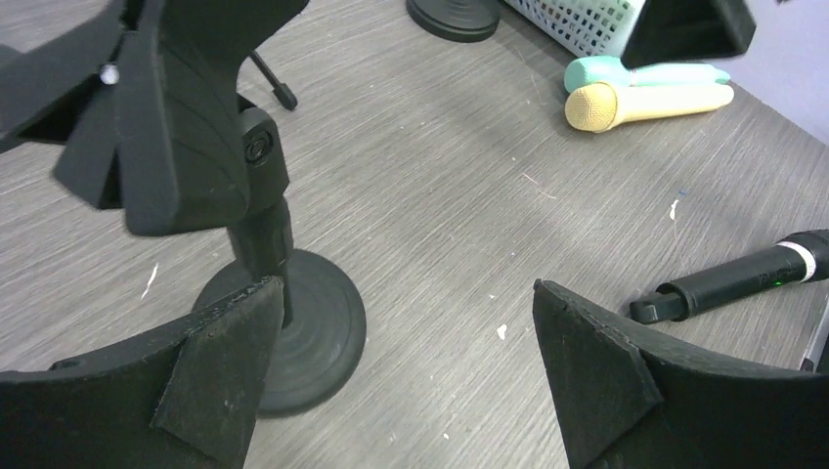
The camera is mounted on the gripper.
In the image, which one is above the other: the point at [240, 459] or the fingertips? the fingertips
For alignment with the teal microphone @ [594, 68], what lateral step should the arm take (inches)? 7.3 to the right
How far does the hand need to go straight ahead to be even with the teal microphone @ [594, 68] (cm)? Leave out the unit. 32.3
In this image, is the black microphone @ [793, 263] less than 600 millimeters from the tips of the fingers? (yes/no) yes
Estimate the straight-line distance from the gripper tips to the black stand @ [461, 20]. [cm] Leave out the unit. 41.5
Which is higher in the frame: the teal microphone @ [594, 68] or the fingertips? the teal microphone @ [594, 68]
